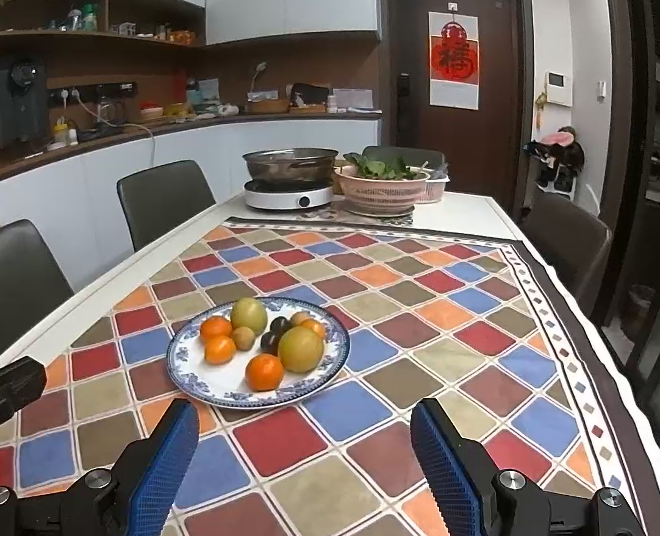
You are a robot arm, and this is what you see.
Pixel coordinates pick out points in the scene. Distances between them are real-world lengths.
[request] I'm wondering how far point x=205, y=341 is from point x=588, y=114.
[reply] ~227.5 centimeters
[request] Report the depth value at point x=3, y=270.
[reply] It's 67.7 centimeters away.
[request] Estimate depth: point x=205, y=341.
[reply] Roughly 43.0 centimeters from the viewpoint.
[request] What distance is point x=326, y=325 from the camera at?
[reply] Somewhere near 47.2 centimeters.
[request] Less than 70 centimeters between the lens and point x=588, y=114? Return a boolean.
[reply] false
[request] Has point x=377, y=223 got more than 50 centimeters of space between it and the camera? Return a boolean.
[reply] true
